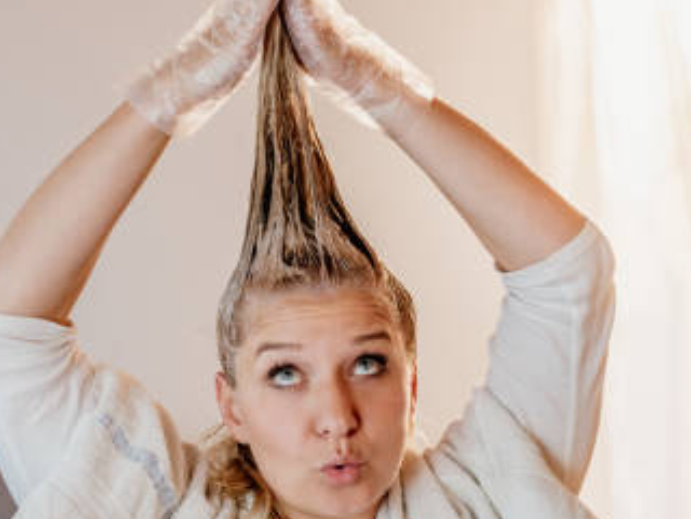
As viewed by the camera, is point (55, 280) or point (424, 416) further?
point (424, 416)

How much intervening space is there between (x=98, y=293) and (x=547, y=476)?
1018 millimetres

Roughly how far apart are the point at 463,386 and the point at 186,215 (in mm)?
582

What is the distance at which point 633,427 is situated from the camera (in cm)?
218

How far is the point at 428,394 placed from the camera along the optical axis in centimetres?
232

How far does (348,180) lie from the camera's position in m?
2.24

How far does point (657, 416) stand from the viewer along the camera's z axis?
2.18 m

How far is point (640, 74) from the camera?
7.00 ft

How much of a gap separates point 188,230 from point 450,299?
1.60 feet

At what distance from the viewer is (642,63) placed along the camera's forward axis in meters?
2.13

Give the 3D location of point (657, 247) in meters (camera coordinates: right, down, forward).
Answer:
(0.50, -0.02, 2.13)

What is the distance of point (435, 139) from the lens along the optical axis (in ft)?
3.89

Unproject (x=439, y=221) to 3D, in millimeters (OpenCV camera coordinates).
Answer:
(162, -65, 2304)

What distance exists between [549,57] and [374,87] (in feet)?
3.82

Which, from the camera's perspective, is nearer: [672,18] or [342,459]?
[342,459]

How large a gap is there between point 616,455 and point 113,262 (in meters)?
0.87

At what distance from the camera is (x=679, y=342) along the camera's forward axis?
214 centimetres

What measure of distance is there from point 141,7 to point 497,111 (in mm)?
646

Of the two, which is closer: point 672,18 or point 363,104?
point 363,104

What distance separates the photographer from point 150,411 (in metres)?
1.21

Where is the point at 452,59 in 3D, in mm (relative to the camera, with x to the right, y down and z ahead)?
(184, -344, 2314)
